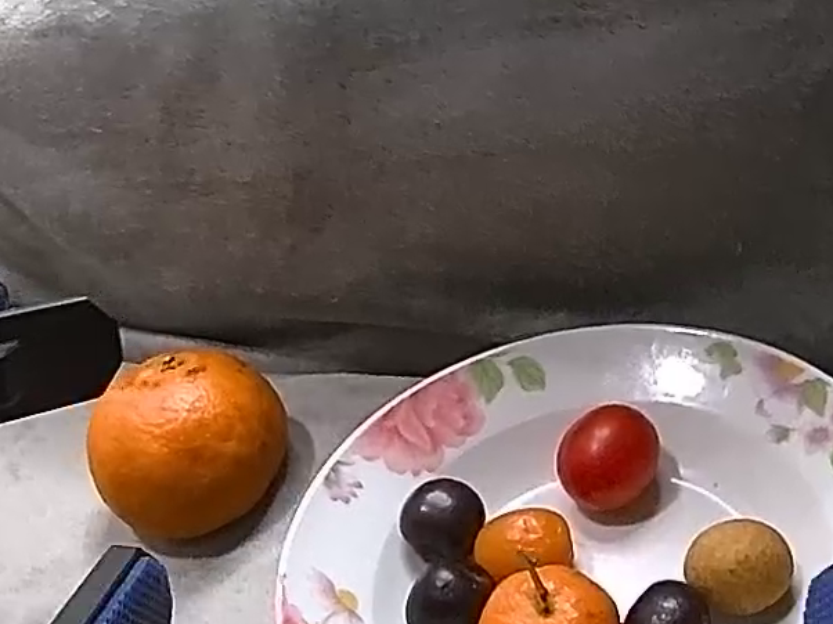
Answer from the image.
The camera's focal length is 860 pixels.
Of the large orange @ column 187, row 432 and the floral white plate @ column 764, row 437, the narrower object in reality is the large orange.
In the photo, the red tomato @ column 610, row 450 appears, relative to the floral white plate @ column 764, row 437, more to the left.
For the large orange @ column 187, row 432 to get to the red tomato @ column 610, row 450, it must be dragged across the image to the right.
